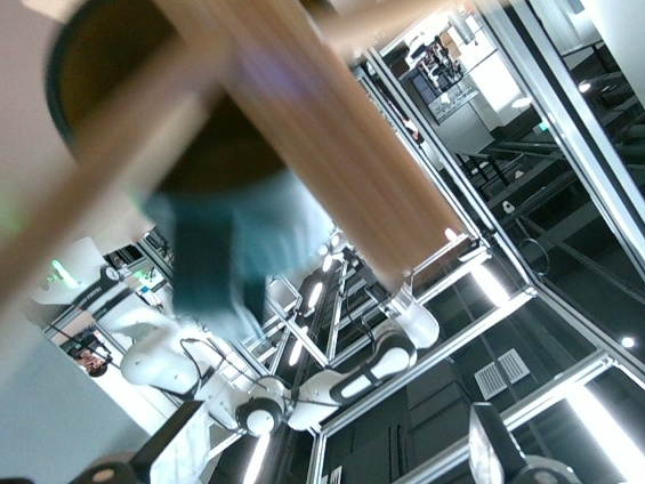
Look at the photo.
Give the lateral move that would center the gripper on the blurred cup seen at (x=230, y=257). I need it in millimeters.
About 36 millimeters to the left, I think.
